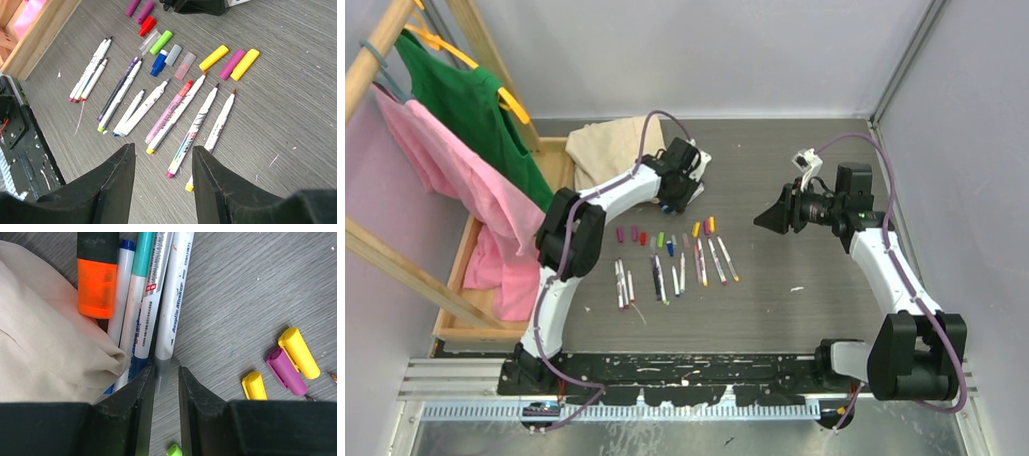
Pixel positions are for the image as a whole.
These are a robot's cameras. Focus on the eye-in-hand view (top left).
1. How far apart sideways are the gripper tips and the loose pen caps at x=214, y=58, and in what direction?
6.2 centimetres to the right
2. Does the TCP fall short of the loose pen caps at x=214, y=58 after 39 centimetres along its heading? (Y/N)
N
